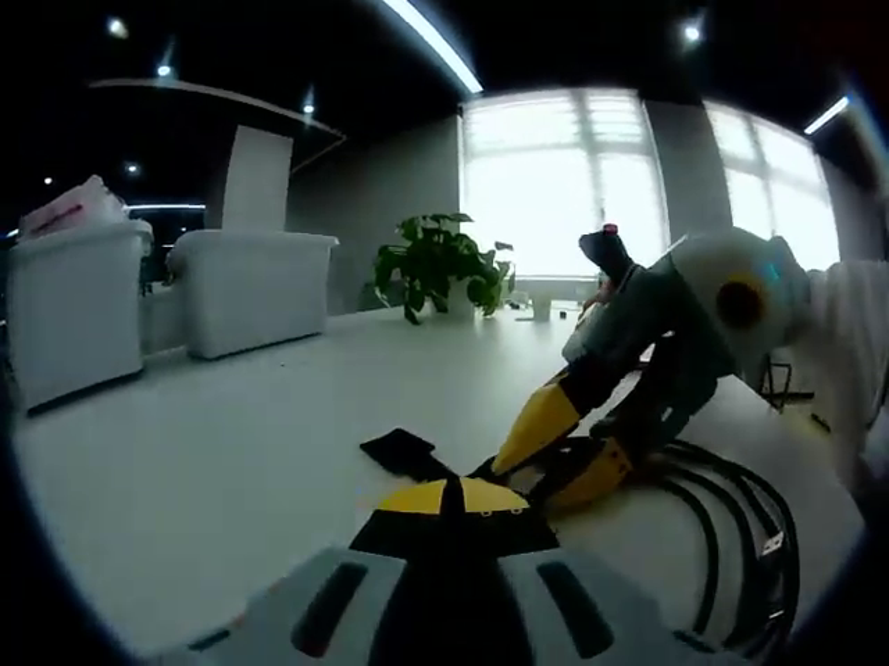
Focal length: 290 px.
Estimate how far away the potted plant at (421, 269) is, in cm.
84.4
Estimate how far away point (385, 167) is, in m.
2.765
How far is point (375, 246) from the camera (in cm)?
294.5
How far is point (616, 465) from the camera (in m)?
0.112
